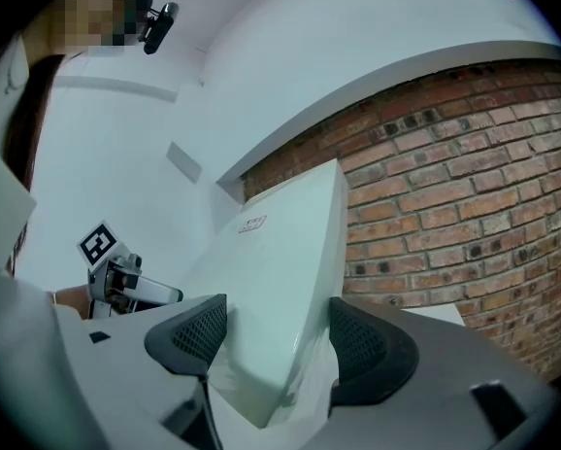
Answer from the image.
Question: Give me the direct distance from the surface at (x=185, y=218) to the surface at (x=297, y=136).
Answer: Straight line: 26 inches.

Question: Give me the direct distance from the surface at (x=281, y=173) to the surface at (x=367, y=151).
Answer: Straight line: 14 inches.

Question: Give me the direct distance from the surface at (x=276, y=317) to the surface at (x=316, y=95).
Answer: Straight line: 20 inches.

